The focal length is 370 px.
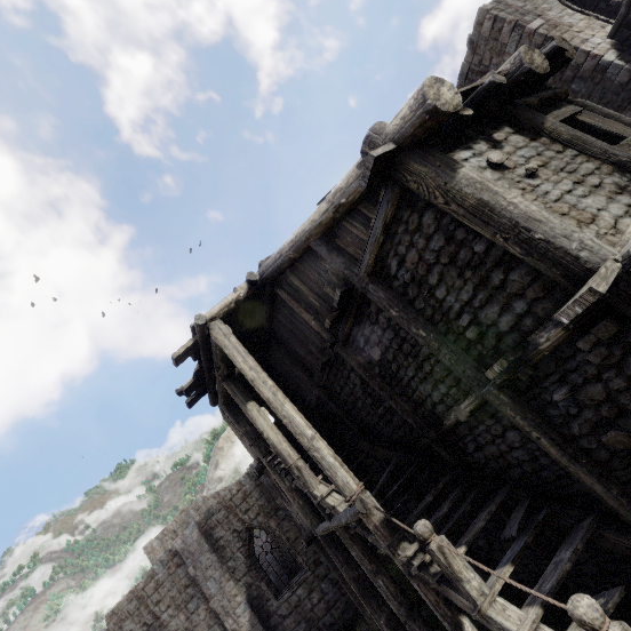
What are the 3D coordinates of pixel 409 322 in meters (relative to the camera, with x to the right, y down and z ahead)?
(1.63, 0.13, 6.43)

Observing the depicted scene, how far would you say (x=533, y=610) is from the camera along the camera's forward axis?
4.67 metres

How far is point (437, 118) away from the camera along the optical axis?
178 inches

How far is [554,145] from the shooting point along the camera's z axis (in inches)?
229

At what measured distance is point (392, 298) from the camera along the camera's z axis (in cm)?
659

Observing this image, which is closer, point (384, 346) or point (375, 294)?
point (375, 294)

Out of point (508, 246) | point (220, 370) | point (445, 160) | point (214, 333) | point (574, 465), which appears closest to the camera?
point (508, 246)

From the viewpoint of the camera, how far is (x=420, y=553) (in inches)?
246

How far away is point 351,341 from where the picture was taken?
8515mm

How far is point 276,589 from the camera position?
1583cm

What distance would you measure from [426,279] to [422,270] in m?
0.16

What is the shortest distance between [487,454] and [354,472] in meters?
5.92

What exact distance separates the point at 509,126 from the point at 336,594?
17.6 m

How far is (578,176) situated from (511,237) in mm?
1917

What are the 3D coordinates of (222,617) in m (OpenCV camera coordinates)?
(-4.03, 13.08, 15.27)

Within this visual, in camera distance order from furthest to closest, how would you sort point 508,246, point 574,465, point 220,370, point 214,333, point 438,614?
point 220,370, point 214,333, point 438,614, point 574,465, point 508,246

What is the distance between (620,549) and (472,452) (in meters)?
2.32

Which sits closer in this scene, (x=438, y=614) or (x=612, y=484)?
(x=612, y=484)

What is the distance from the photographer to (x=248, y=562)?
16095 millimetres

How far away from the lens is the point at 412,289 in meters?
6.25

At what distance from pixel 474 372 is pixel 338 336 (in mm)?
3369

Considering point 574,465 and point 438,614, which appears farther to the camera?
point 438,614

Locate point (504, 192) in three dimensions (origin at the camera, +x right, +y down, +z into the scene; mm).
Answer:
(2218, -1440, 4437)
